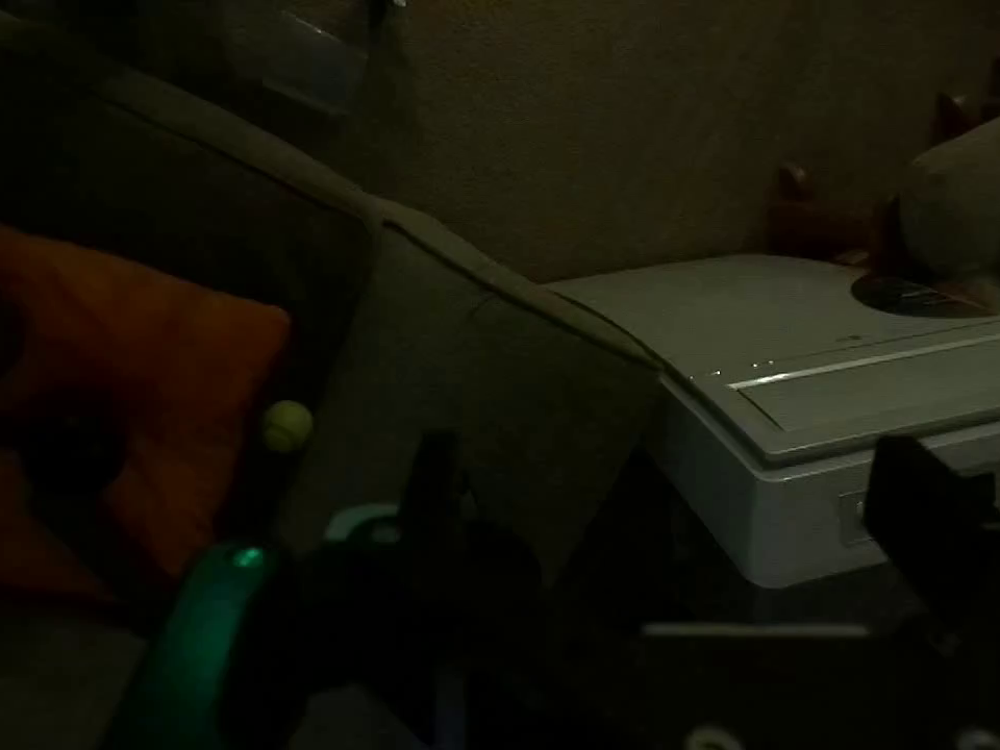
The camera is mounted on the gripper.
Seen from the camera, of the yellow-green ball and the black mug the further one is the yellow-green ball.
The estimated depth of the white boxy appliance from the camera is 64.4 cm.
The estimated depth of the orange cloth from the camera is 77.5 cm.
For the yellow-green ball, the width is 5.8 cm.
